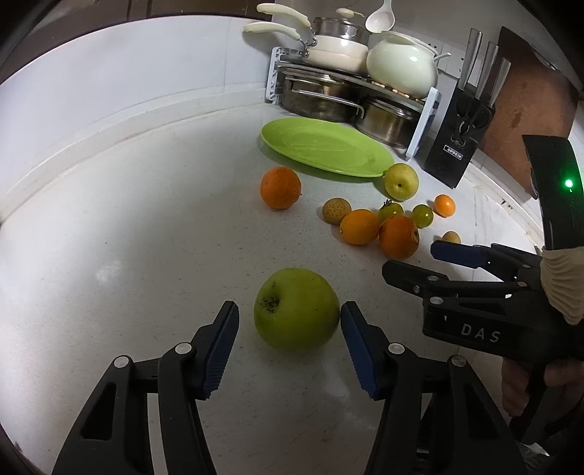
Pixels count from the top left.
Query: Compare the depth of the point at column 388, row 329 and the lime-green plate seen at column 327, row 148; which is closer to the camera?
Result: the point at column 388, row 329
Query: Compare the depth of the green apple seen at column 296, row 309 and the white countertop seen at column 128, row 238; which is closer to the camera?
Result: the green apple
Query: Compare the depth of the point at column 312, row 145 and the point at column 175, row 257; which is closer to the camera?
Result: the point at column 175, row 257
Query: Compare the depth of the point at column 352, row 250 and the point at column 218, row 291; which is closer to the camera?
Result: the point at column 218, row 291
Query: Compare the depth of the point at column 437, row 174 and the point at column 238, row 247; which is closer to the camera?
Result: the point at column 238, row 247
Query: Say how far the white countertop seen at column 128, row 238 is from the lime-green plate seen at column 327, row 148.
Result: about 0.316 m
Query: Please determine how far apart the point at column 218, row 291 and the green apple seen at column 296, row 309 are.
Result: about 0.077 m
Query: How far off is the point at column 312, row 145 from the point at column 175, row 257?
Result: about 0.284 m
